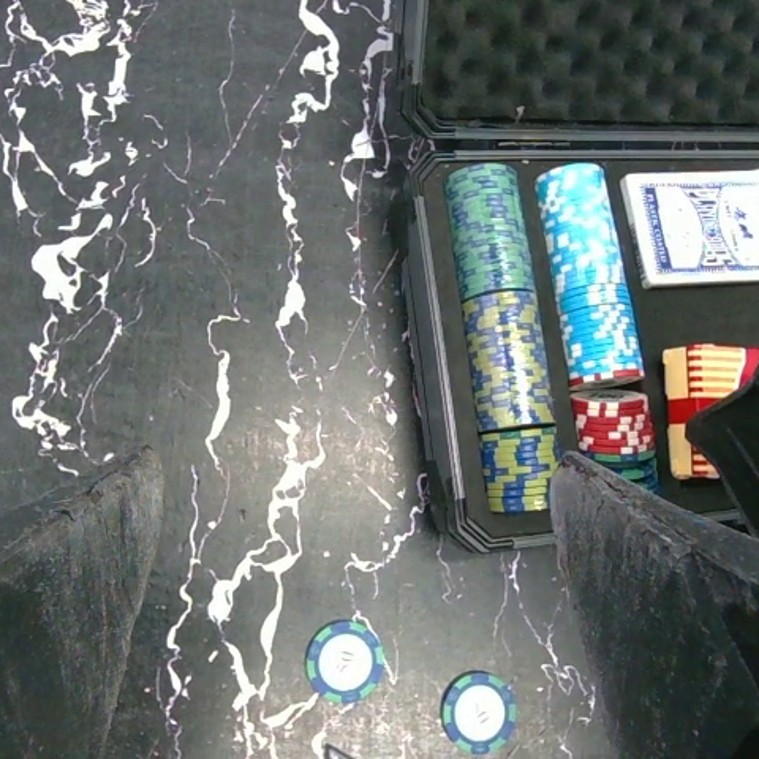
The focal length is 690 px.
Would the hand remain short of the case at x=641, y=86 following a 580 mm forward move along its axis? True or false?
=> false
Left or right: which way must the jaws travel to line up with the case? Use a full sentence.
=> Relative to the gripper, the case is on the right.
